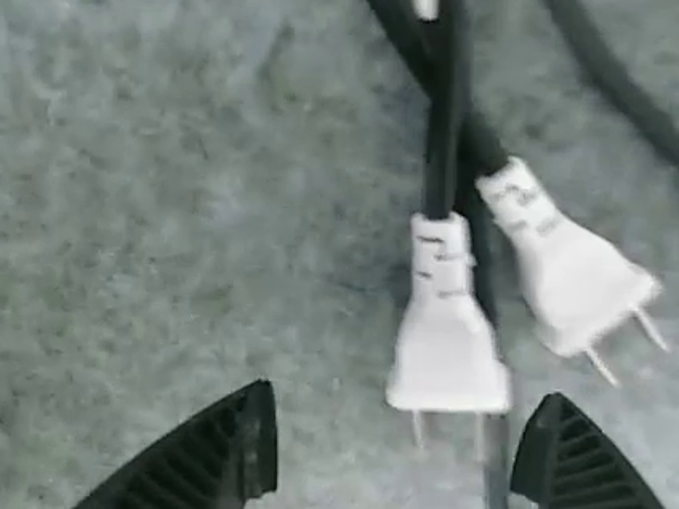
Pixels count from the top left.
Input: Distance from camera to pixel (452, 407): does it exceed 300 mm?
Output: No
Input: Distance of pixel (276, 61) from the lens?
Output: Approximately 129 mm
Input: How far is pixel (176, 431) from where the picture was taken?
Output: Approximately 108 mm
Input: please estimate depth for pixel (124, 418)
Output: Approximately 148 mm
Input: From this vantage point, how far off is pixel (68, 452)?
Output: Approximately 148 mm
Input: Work out how far pixel (234, 72) is from pixel (124, 418).
Output: Approximately 73 mm
Input: Distance of pixel (233, 436) from the lens?
Output: Approximately 111 mm
Input: How distant is pixel (276, 61) from pixel (233, 436)?
Output: Approximately 65 mm
